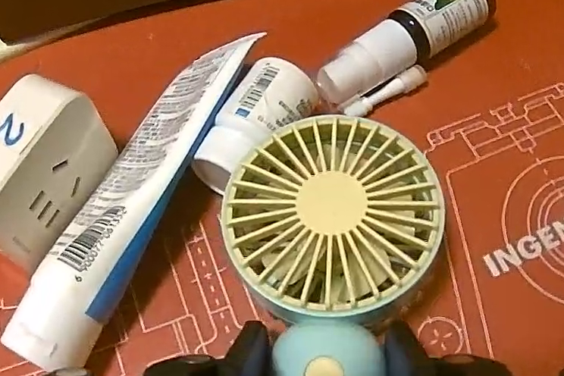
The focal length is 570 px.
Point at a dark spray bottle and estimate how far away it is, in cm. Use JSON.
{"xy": [415, 32], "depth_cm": 20.7}
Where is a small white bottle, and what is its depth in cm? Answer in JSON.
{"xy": [259, 115], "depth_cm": 18.3}
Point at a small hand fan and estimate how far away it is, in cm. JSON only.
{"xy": [333, 214], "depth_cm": 14.9}
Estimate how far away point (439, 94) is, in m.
0.217
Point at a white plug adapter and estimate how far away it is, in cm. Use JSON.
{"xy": [32, 168], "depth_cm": 15.8}
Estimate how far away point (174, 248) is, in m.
0.188
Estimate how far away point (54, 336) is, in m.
0.148
